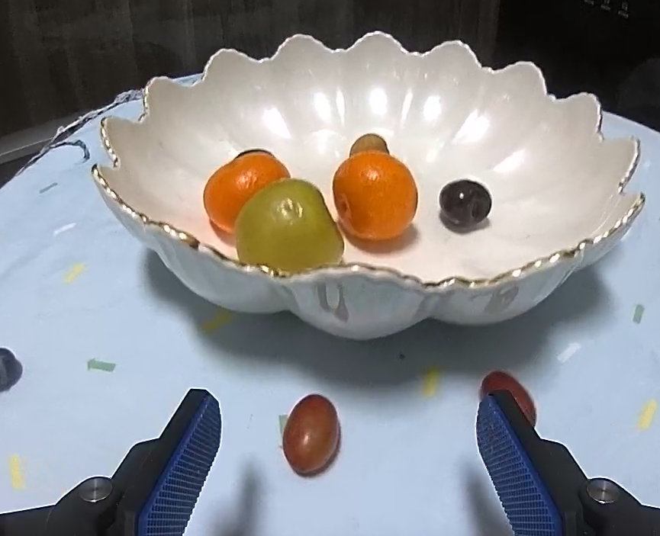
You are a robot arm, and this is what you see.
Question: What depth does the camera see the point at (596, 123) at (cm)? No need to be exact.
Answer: 23 centimeters.

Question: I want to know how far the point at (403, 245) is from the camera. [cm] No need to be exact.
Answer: 24 centimeters.

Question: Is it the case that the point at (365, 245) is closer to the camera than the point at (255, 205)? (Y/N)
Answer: N.

